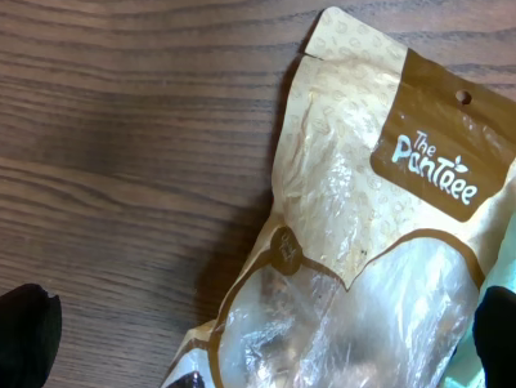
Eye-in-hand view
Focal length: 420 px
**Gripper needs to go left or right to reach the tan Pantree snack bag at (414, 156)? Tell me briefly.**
Easy: right.

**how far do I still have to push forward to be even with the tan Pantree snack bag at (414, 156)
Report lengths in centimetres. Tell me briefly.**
9.4 centimeters ahead.

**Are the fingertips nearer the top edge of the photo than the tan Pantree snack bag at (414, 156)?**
No.

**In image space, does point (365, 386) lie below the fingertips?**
Yes.

